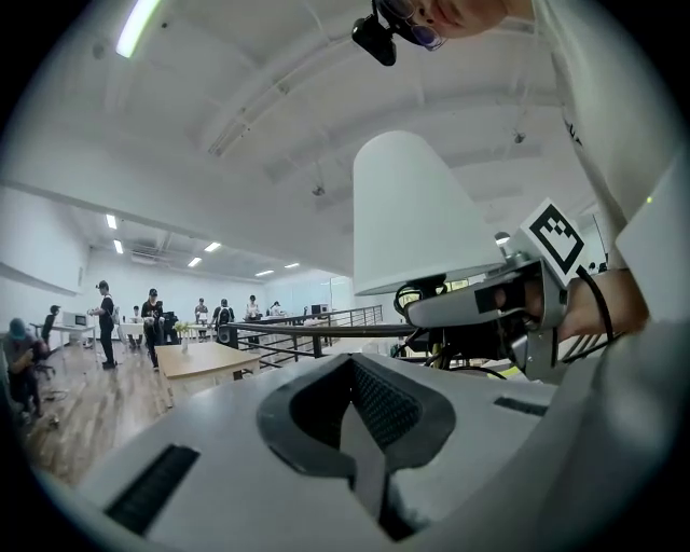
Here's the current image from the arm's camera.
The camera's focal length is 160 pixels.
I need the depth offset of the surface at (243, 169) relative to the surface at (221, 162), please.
Close to 0.37 m.

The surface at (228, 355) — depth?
Maybe 1.33 m.

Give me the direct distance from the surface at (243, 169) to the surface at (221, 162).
Somewhere around 0.41 m.

